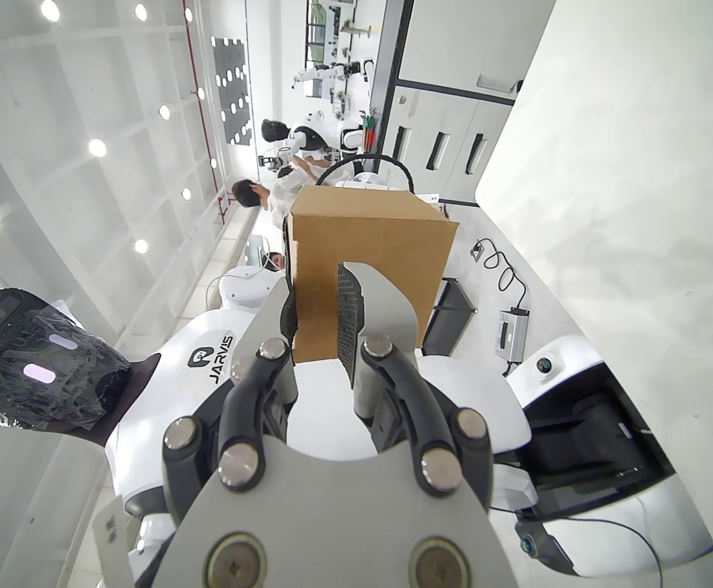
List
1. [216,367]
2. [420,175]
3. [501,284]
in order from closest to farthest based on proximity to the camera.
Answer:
1. [216,367]
2. [420,175]
3. [501,284]

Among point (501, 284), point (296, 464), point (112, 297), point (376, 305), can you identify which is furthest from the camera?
point (112, 297)

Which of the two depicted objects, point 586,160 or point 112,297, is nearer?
point 586,160

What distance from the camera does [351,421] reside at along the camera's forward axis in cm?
38.9

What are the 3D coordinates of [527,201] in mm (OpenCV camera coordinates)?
(363, -168, 511)

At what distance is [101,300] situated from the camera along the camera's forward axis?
371.0 cm

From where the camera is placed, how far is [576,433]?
2.279 feet

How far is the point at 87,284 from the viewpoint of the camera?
3527 millimetres

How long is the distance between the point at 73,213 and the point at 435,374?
4823 mm

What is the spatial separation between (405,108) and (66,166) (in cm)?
452.6

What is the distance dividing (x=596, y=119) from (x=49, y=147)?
16.283 feet

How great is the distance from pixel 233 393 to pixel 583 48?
67.0 cm

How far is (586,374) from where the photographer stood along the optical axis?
71.8cm

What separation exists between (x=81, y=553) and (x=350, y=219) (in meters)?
5.412

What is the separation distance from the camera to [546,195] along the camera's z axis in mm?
466

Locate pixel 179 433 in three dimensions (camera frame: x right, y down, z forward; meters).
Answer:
(-0.042, 0.037, 0.068)

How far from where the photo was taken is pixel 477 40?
0.707 meters

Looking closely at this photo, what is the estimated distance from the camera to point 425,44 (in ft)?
2.359

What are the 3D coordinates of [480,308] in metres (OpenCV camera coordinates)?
(0.991, 0.163, 1.926)

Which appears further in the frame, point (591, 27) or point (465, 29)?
point (465, 29)

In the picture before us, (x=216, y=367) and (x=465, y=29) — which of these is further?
(x=465, y=29)

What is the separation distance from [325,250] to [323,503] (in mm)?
92

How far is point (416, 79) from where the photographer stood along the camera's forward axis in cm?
78.1
